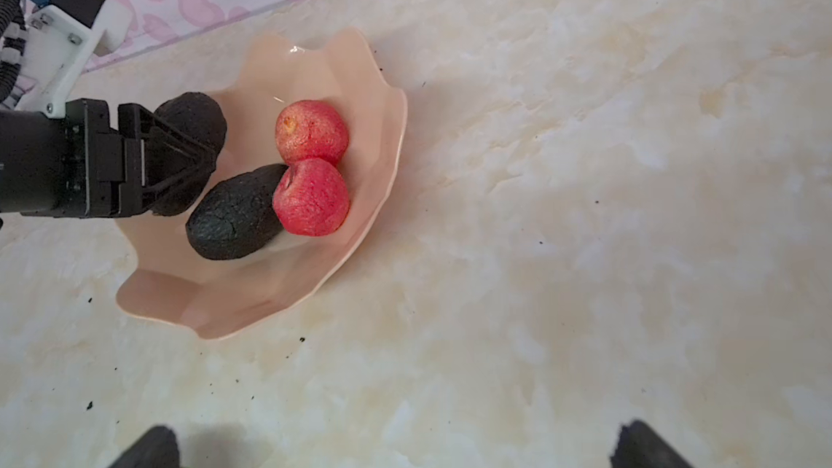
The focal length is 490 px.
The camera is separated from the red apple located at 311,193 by 33.5 cm.
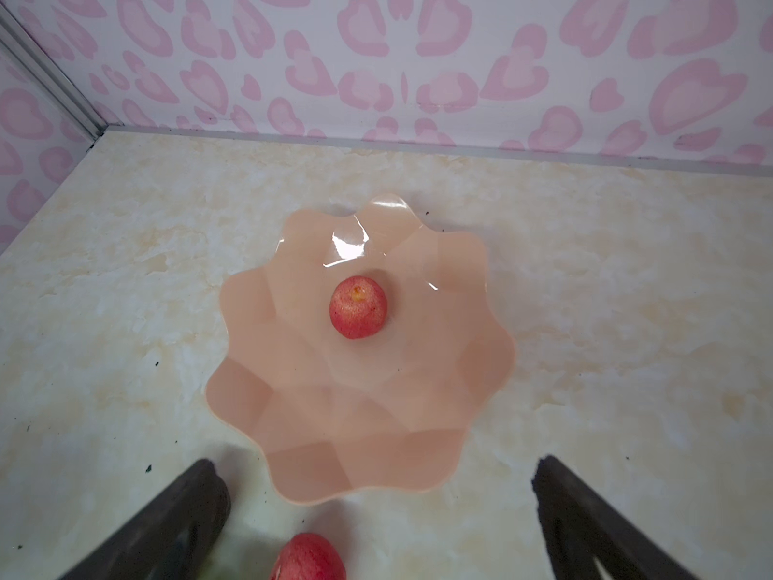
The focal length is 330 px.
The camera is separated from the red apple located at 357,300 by 28.7 cm.
